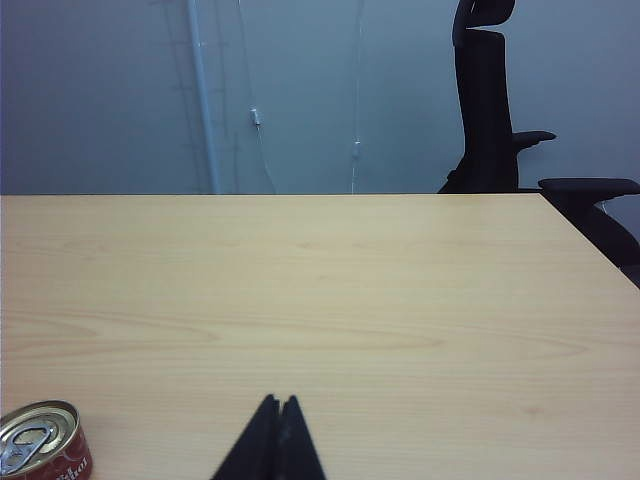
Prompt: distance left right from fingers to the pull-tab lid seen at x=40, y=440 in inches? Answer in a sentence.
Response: I need to move sideways to line up with the pull-tab lid seen at x=40, y=440, and the move is 6.1in to the left.

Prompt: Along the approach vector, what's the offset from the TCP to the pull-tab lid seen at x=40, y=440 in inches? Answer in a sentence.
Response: In the pointing direction, the distance still to close between the jaws and the pull-tab lid seen at x=40, y=440 is 3.7in.

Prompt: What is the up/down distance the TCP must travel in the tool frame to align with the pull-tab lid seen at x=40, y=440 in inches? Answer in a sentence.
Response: To bring the jaws onto the pull-tab lid seen at x=40, y=440 vertically in the wrist view, the gripper should travel 6.0in down.

